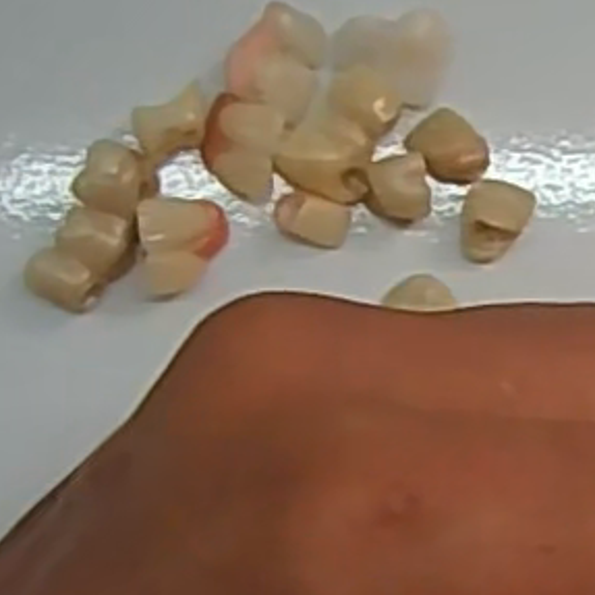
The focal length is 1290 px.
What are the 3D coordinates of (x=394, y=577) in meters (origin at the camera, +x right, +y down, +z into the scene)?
(0.009, 0.025, 0.114)

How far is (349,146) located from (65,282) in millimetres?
48

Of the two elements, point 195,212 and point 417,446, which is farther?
point 195,212

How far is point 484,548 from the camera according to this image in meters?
0.115

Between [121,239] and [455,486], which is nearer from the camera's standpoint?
[455,486]

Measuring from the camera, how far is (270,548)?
118 millimetres

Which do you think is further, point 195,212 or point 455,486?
point 195,212

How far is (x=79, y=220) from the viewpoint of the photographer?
0.194 meters

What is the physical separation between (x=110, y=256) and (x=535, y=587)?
9.9 cm

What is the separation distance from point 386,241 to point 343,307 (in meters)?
0.064

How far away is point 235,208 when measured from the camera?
0.667 ft

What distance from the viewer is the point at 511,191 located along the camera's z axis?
19.9 cm

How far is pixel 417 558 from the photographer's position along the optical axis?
0.114 m

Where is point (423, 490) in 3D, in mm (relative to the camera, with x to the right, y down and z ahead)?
(11, 17, 116)

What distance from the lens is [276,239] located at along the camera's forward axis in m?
0.204

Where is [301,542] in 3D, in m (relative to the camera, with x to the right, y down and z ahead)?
(0.000, 0.022, 0.116)

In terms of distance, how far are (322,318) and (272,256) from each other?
66mm

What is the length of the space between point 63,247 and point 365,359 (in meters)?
0.074

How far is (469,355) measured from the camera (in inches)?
5.55

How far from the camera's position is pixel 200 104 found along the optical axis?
199mm
